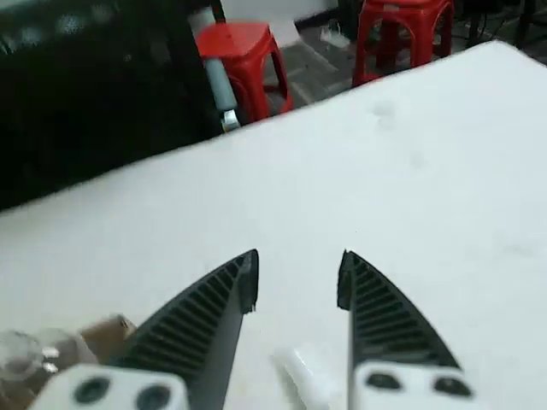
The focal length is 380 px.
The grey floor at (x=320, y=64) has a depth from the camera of 2084 mm.
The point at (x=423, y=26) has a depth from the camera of 1463 mm.
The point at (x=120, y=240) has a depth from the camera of 397 mm.
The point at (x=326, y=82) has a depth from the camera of 1954 mm.
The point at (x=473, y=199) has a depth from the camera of 349 mm.
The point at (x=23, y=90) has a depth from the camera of 423 mm.
